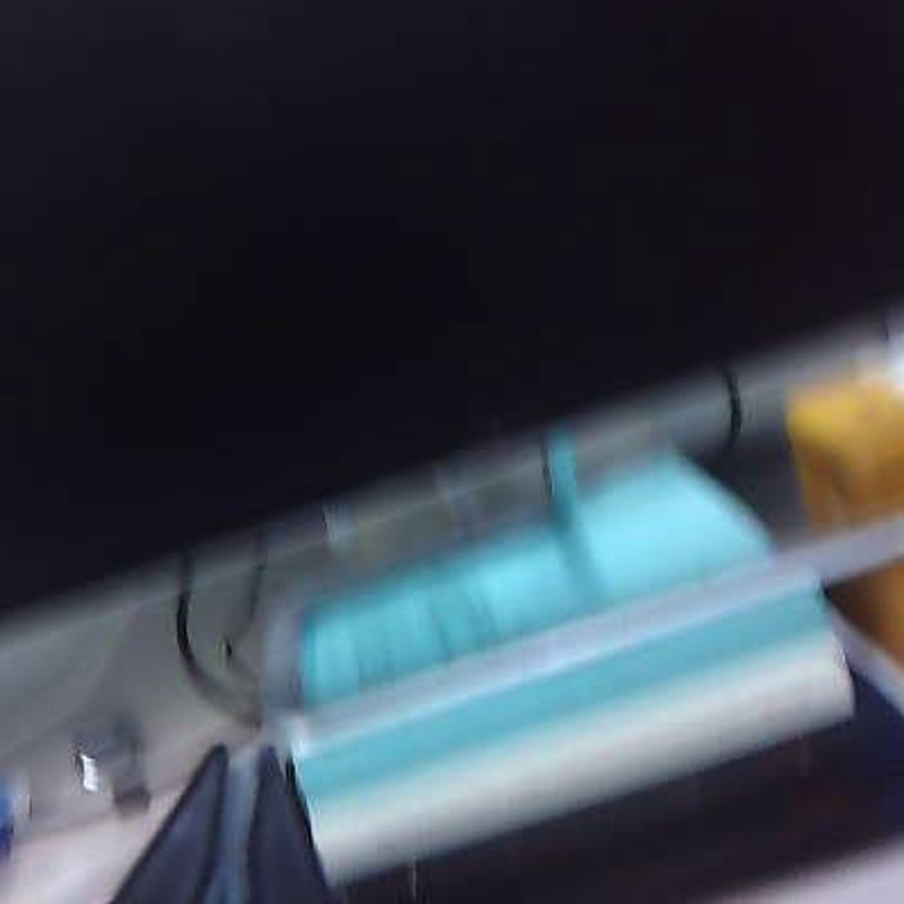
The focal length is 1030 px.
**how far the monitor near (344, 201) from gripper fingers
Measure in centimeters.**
39.4 cm

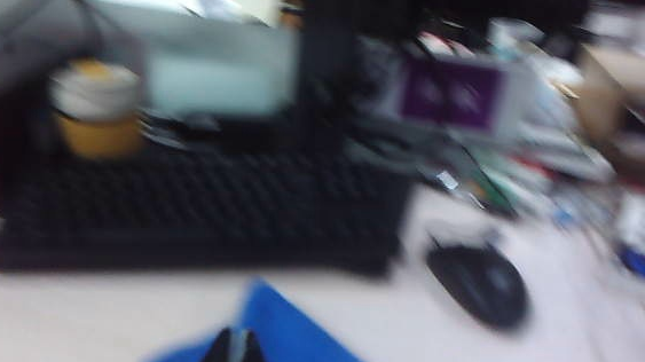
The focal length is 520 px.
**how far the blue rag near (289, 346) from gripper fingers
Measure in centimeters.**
30.2 cm

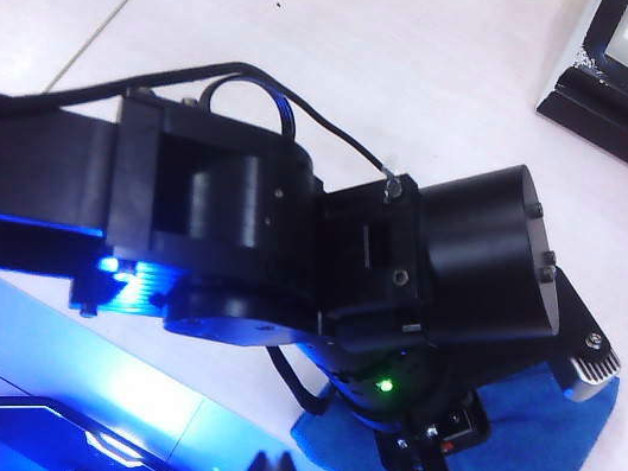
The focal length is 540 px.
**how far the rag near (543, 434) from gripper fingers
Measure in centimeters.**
29.2 cm

